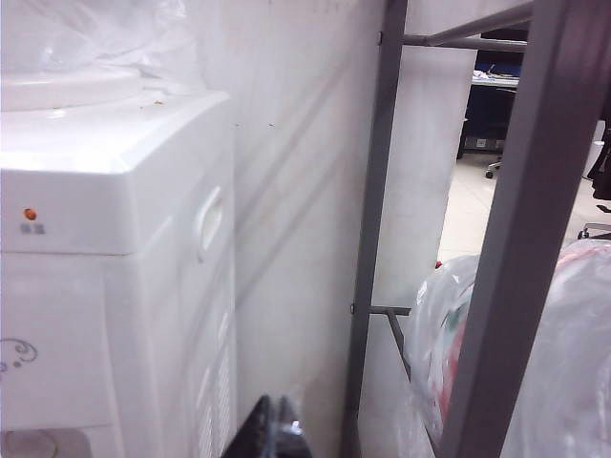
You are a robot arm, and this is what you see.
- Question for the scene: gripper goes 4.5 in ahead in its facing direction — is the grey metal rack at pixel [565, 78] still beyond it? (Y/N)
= N
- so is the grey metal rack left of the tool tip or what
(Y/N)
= N
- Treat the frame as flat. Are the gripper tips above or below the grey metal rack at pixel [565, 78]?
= below
